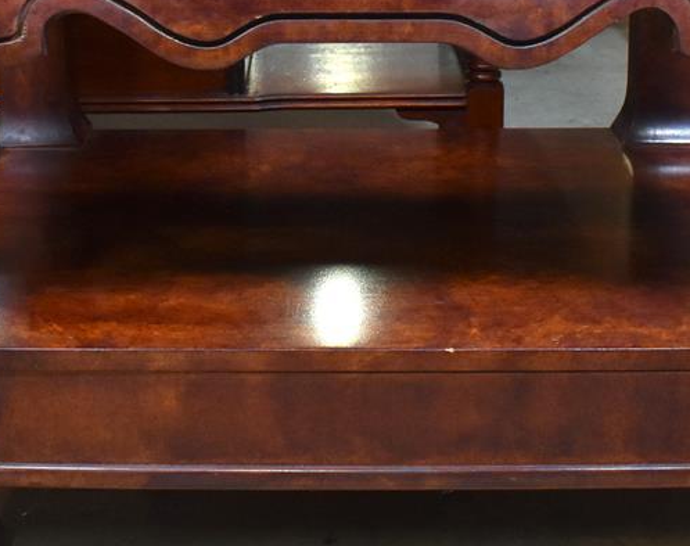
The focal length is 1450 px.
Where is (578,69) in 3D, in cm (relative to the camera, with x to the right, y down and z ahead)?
(50, -43, 308)

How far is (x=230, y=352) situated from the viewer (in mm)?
1190

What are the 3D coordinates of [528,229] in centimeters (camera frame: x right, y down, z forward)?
(18, -4, 144)

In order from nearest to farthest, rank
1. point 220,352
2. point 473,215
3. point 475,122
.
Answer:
point 220,352 < point 473,215 < point 475,122

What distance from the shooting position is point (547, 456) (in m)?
1.23

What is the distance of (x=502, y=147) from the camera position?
1671 millimetres

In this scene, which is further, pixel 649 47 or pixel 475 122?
pixel 475 122

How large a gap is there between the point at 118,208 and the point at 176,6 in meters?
0.43

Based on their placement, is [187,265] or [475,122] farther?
[475,122]

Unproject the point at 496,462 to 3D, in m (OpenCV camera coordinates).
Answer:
(0.13, 0.16, 1.23)

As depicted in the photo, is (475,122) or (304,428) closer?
(304,428)

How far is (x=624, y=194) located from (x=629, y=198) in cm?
1

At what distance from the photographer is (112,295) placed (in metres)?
1.28

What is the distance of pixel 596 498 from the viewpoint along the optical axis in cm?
142

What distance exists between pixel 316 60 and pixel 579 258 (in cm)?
98

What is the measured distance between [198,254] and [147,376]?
0.67 ft

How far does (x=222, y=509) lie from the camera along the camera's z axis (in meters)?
1.42

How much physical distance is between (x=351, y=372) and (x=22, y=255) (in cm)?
37

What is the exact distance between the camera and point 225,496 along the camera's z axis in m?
1.43

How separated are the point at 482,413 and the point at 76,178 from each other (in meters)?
0.59

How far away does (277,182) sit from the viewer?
157cm

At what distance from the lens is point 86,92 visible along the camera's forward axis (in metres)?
2.06

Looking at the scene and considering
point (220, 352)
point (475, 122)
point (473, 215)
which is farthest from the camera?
point (475, 122)
